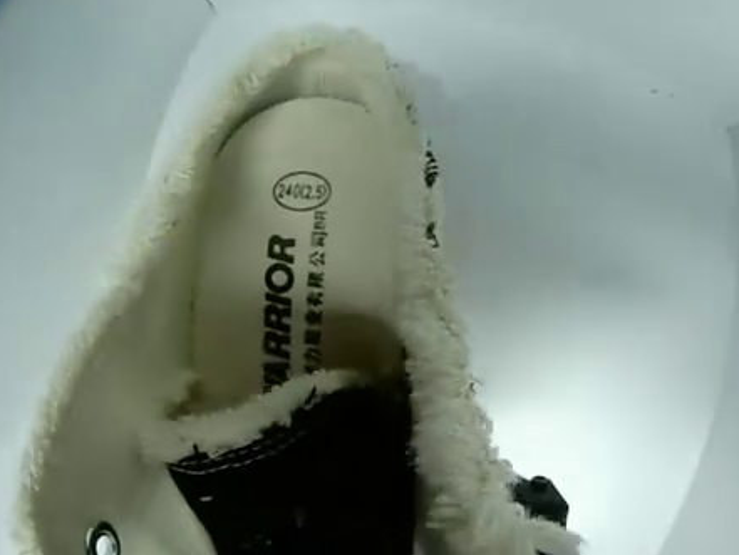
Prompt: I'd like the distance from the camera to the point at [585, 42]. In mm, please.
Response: 117

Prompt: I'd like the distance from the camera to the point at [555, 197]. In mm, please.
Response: 117

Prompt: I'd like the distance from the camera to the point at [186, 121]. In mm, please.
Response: 120

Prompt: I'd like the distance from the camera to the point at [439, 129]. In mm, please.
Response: 118

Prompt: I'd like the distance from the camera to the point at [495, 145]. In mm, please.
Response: 118

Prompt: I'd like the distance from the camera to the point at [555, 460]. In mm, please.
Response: 115

